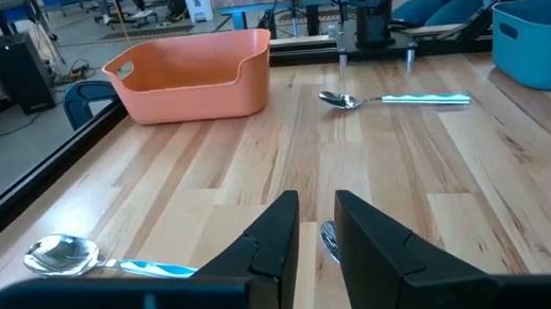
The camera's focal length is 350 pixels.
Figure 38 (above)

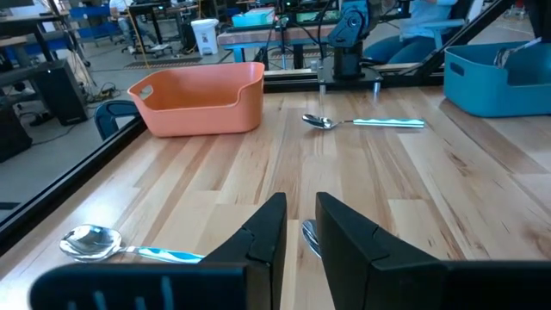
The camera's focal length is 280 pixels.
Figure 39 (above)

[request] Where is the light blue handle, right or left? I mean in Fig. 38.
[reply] right
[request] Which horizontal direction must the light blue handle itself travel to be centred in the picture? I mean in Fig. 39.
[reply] right
